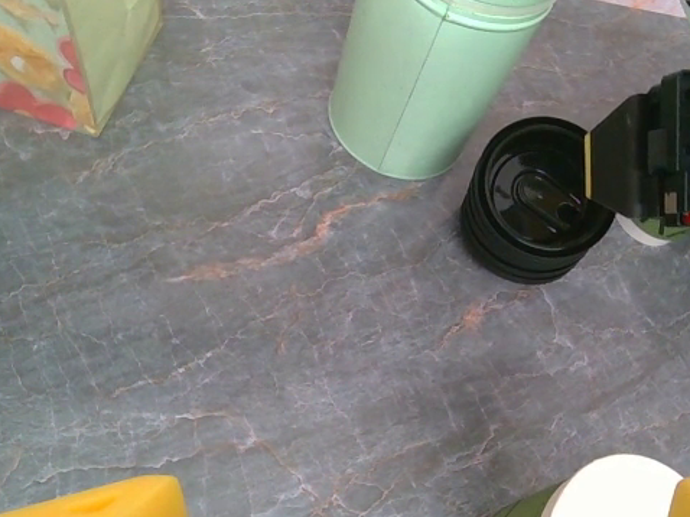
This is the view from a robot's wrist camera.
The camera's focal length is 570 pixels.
the floral gift bag seen at [61, 18] offset from gripper (L/R) = 17.5 cm left
required lateral move for the black lid seen at [530, 223] = right
remaining end effector advance to the floral gift bag seen at [61, 18] = 22.6 cm
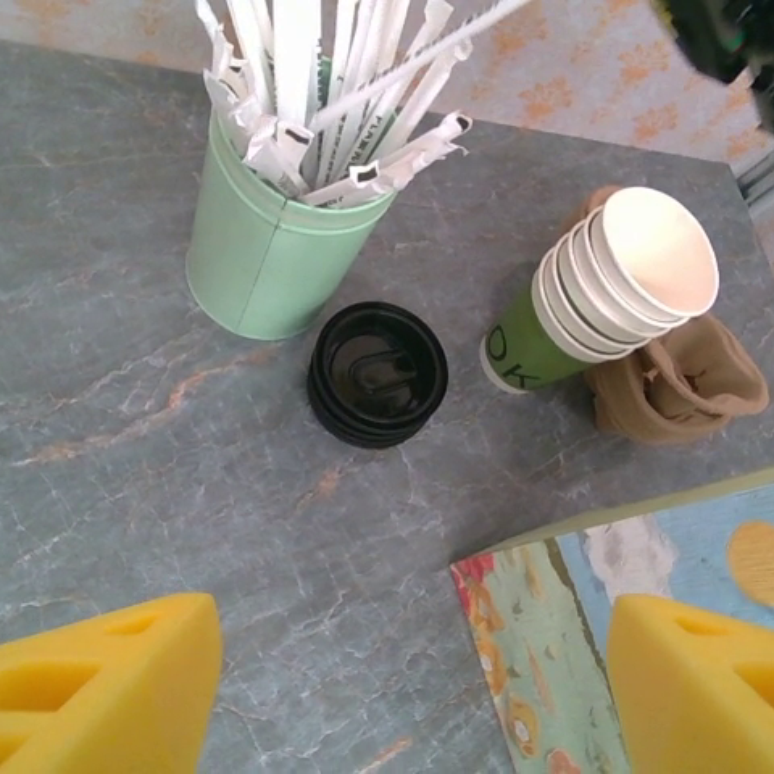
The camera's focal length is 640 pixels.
the green cup seen at [268, 257] offset from gripper (L/R) = 8.2 cm left
remaining end effector advance to the green cup seen at [268, 257] = 28.1 cm
